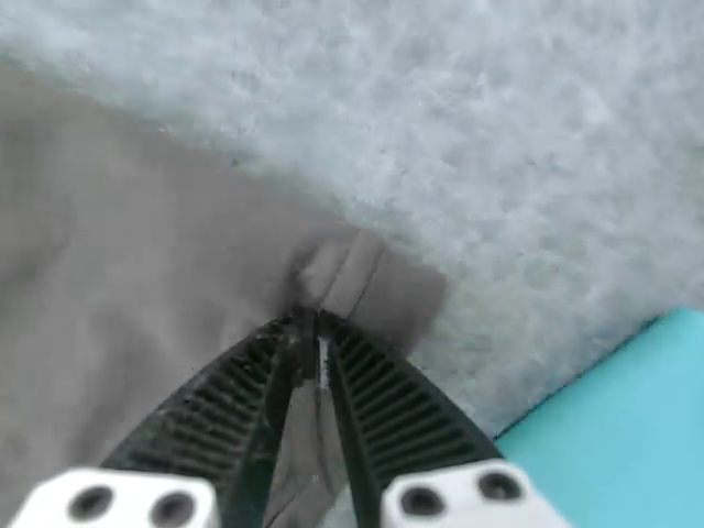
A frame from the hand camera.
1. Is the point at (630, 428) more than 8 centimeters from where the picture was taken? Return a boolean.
true
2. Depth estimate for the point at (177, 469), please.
approx. 8.0 centimeters
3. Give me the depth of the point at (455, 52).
approx. 11.4 centimeters
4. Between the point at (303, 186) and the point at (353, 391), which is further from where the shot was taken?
the point at (303, 186)
